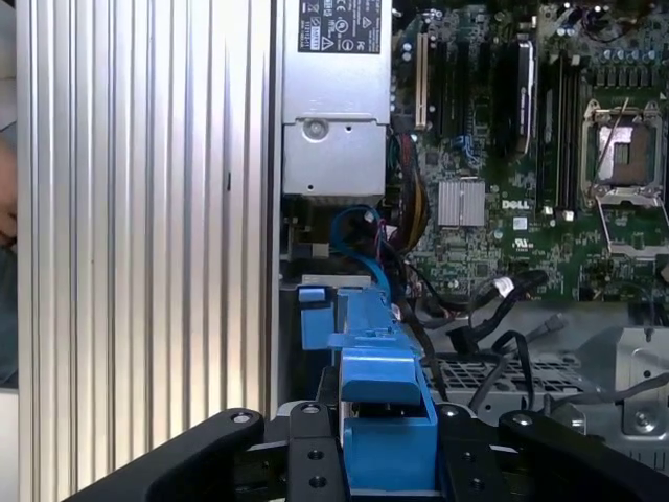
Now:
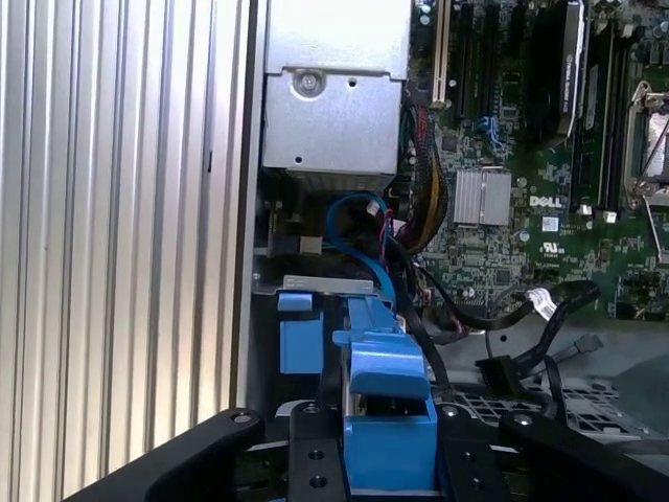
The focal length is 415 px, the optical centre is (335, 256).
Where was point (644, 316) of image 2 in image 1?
[603, 298]
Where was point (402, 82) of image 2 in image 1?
[386, 124]
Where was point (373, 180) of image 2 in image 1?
[368, 198]
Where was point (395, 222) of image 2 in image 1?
[388, 227]
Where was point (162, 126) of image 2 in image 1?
[188, 152]
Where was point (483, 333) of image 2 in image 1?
[467, 317]
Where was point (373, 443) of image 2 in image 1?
moved
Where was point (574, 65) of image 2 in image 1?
[527, 95]
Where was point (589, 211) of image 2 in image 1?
[550, 212]
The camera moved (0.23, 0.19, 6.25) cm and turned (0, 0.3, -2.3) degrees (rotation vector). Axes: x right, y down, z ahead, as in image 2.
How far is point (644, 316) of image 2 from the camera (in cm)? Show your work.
Match in image 1: (603, 298)
Lens distortion: small
Corrected for the turn = (603, 298) rotated by (0, -0.3, 2.3) degrees = (598, 309)
Disparity in x = 598 - 644 = -46 px
Pixels from centre = 598 - 335 = 263 px
Depth = (focal length * move right - pixels from centre * move ahead) / disparity = (415 * 0.23 - 263 * 6.25) / (-46) = (95.45 - 1643.75) / (-46) = -1548.3 / (-46) = 33.7 cm
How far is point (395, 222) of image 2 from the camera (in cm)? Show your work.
Match in image 1: (388, 227)
Lens distortion: small
Corrected for the turn = (388, 227) rotated by (0, -0.3, 2.3) degrees = (387, 229)
Disparity in x = 387 - 395 = -8 px, too small to triangulate
Estimated depth: about 29.2 cm
